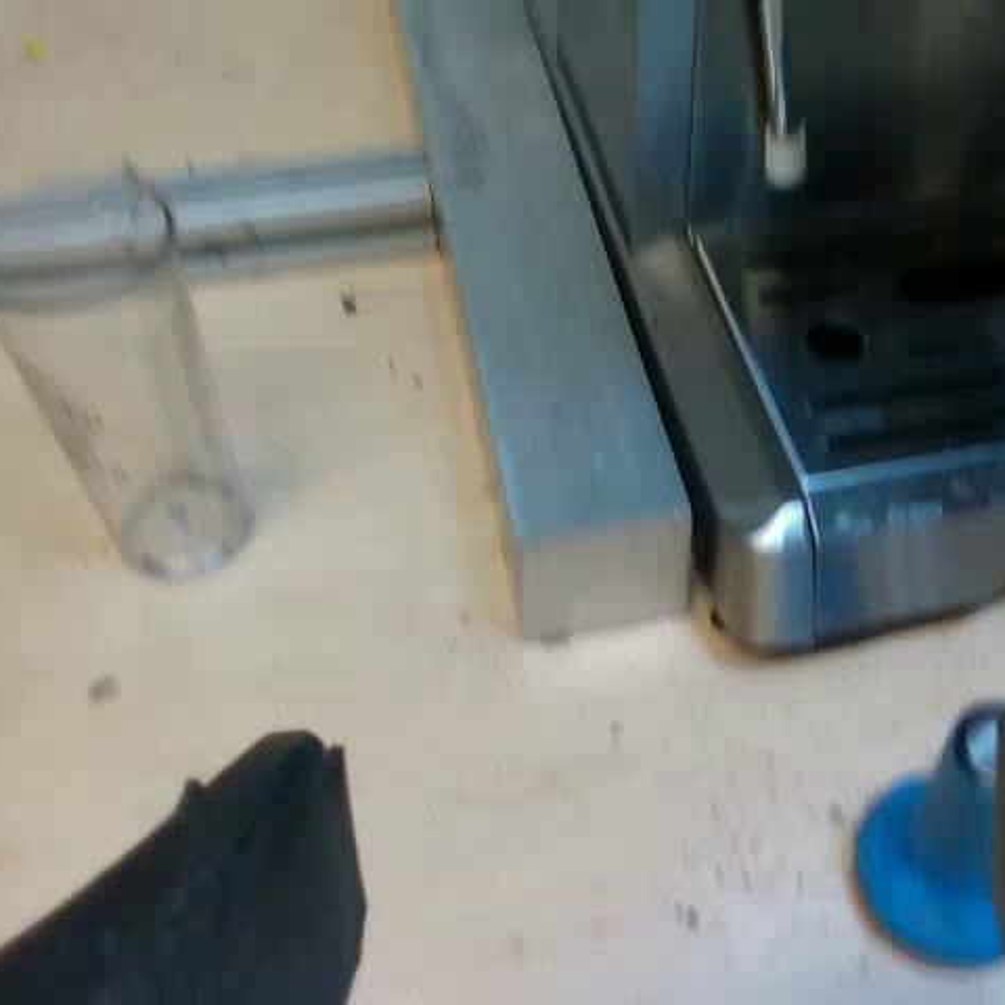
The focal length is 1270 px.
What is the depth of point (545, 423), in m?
0.368
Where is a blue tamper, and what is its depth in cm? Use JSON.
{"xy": [934, 863], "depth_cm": 31.5}
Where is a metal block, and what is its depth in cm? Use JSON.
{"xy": [551, 398], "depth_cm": 37.5}
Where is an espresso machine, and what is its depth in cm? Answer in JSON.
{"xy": [959, 356], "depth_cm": 38.2}
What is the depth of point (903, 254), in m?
0.410
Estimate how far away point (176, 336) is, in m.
0.334
